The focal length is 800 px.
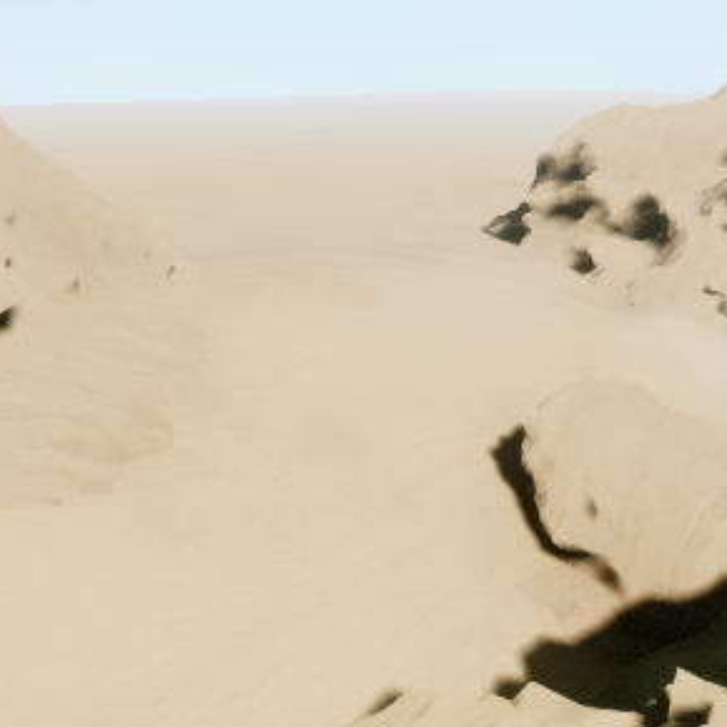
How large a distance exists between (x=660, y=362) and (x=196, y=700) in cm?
3675

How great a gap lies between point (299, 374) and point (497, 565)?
494 inches

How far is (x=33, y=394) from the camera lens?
27.9 metres

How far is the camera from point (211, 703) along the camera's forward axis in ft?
77.9

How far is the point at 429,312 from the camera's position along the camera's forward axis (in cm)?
4770

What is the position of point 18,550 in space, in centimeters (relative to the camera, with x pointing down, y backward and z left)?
(515, -2446, 1007)

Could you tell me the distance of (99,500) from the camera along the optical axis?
27.5 metres

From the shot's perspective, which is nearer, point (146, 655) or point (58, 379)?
point (146, 655)

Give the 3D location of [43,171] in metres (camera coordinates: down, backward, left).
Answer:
(-9.20, -36.46, 15.22)

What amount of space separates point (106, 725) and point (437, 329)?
2747 centimetres

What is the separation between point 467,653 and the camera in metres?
26.5

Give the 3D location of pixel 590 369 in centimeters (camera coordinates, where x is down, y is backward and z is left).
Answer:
(-9, -4601, -1250)

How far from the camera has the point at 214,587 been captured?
26.8m

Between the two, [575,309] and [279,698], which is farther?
[575,309]

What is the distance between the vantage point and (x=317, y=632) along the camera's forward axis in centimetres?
2596

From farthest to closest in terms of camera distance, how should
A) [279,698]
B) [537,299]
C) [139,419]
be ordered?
[537,299], [139,419], [279,698]

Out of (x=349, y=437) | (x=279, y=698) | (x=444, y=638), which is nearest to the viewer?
(x=279, y=698)

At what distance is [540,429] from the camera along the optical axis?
32.3 metres

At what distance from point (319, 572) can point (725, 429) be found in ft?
83.6

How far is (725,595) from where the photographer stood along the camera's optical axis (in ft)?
90.8

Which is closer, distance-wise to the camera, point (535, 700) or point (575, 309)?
point (535, 700)

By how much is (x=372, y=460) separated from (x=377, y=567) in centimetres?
533

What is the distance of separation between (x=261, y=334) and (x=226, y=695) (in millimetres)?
19801
